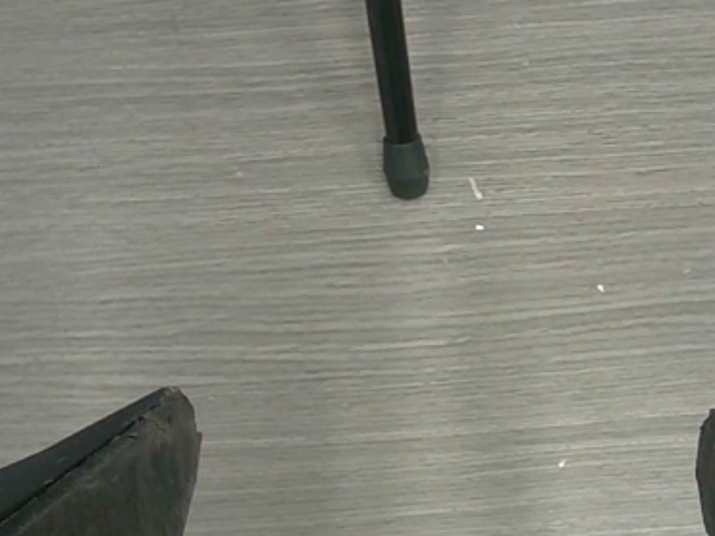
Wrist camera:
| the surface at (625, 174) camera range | 34 centimetres. |
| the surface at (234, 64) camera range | 38 centimetres. |
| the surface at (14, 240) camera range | 37 centimetres. |
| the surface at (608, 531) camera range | 30 centimetres. |
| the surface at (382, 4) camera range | 30 centimetres. |
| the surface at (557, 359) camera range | 32 centimetres. |
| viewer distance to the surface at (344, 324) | 34 centimetres. |
